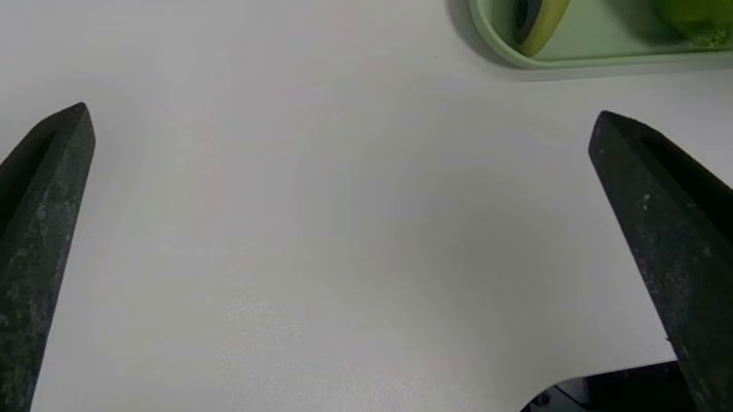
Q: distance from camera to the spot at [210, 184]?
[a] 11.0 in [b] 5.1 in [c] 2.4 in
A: [a]
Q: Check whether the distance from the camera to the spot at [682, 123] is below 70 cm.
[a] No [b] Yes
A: [b]
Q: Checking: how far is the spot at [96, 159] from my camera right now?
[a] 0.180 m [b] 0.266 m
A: [b]
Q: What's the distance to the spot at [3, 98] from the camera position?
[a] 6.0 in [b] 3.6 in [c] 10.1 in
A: [c]
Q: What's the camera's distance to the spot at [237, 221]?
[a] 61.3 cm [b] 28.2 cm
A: [b]
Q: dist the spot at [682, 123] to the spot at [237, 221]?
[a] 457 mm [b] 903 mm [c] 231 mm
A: [c]
